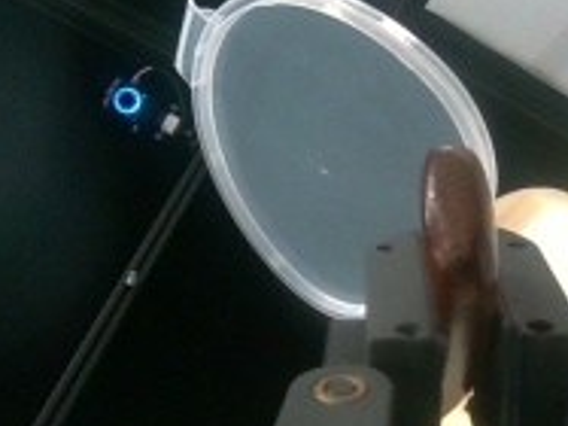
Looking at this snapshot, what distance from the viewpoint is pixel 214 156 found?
1.025 feet

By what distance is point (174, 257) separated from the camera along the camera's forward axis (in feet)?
4.395

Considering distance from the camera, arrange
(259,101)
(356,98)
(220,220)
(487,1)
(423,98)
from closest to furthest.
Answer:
(423,98) < (356,98) < (259,101) < (220,220) < (487,1)

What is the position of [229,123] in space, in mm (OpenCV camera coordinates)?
(-22, -38, 294)

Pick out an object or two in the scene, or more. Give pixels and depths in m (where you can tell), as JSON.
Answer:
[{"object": "clear lid", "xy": [332, 138]}, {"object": "spoon handle", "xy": [460, 223], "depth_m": 0.084}]

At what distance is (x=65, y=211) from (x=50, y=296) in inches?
7.00

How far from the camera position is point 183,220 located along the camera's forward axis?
1.383 m

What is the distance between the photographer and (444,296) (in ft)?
0.276

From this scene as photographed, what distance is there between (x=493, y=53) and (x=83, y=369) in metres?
1.374

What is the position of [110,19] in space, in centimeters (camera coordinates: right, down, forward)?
(-36.7, -41.9, 153.5)

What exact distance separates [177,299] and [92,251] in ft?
0.604

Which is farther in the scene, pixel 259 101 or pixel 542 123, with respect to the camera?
pixel 542 123

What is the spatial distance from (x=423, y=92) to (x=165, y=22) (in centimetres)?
147.3

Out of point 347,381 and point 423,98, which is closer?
point 347,381

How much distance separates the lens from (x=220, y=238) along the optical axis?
1384 millimetres

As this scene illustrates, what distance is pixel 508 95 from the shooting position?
1.846m

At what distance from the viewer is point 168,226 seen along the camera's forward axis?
4.486ft

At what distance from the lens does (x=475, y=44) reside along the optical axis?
1.864 meters
